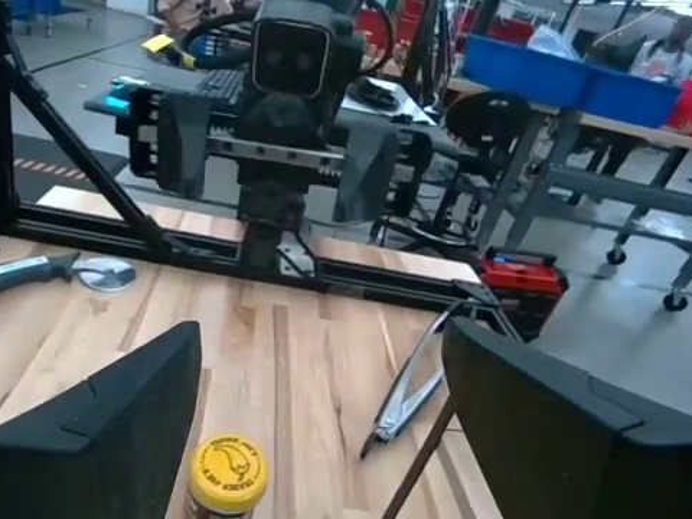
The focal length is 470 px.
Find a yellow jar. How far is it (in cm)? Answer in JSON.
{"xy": [229, 467], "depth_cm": 28.8}
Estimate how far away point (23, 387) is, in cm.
44.1
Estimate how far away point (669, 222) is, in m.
3.226
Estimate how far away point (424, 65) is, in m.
1.355
